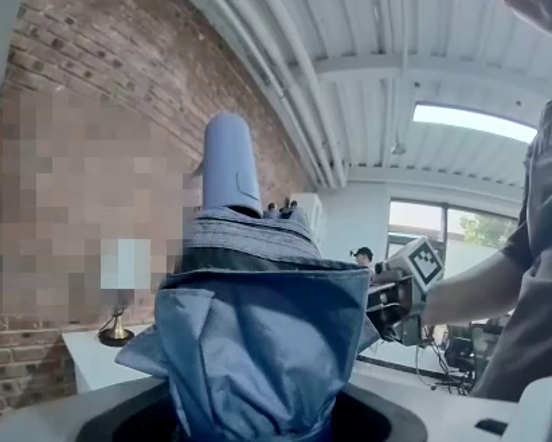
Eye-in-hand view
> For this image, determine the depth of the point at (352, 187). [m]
Somewhere near 3.29 m.
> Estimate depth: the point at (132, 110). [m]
The depth is 0.70 m.
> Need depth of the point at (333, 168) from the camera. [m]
Roughly 2.84 m from the viewpoint.
